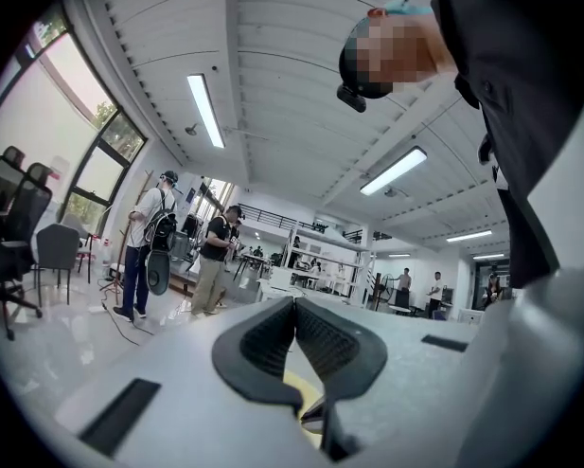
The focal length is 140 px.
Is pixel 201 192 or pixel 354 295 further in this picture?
pixel 201 192

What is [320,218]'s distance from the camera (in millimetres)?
5405

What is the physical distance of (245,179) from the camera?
326.3 centimetres

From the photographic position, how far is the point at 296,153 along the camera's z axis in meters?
2.231

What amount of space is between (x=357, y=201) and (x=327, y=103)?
2397 mm

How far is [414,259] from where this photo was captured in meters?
4.522

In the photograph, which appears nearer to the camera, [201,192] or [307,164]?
[307,164]

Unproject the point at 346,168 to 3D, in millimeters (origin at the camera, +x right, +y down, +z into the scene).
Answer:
(962, -1152, 2271)

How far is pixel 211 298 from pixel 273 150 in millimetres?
2632

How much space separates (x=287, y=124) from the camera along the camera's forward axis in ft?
5.547

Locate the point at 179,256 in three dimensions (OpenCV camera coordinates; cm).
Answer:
(-321.6, 66.1, 348.5)

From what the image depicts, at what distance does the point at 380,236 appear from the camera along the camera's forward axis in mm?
5045

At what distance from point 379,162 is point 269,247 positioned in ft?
15.423

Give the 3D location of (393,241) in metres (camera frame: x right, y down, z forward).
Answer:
(3.727, 0.288, 4.626)

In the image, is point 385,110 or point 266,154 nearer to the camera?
point 385,110

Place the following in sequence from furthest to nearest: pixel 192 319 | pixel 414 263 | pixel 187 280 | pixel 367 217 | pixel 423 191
pixel 414 263, pixel 367 217, pixel 187 280, pixel 423 191, pixel 192 319

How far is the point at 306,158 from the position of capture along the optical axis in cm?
231.8

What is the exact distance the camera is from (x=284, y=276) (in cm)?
186.6

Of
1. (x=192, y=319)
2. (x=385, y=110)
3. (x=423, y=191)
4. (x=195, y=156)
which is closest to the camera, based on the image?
(x=385, y=110)

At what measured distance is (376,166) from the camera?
1.992 m

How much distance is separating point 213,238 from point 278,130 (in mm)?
1785

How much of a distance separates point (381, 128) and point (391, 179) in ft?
2.255

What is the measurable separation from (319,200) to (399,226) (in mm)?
2635
